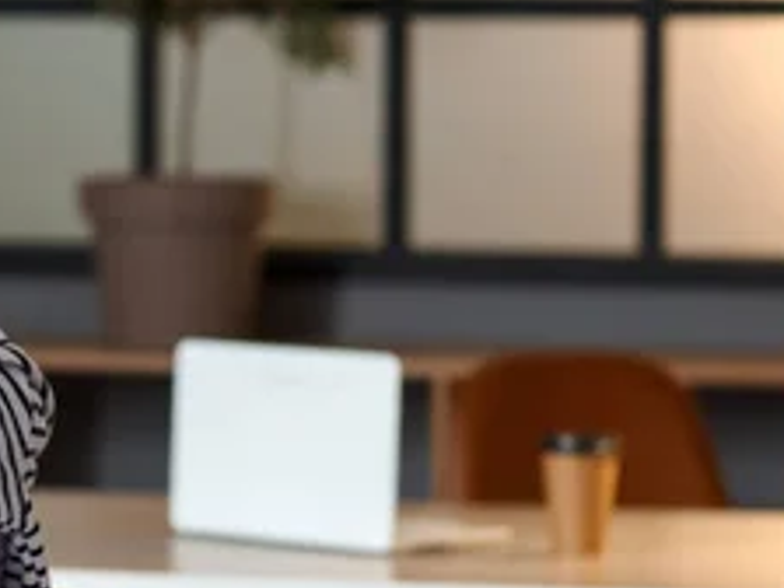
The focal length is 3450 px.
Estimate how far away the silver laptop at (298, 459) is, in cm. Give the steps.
Endpoints: (169, 447), (400, 447)
True size ≈ 26.6 cm
Apparent size = 400 - 169 = 231 px
Depth = focal length · true size / apparent size = 3450 · 26.6 / 231 = 397.3 cm
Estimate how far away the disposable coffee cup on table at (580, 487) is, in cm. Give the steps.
Endpoints: (578, 432), (578, 557)
True size ≈ 14.3 cm
Apparent size = 557 - 432 = 125 px
Depth = focal length · true size / apparent size = 3450 · 14.3 / 125 = 394.7 cm
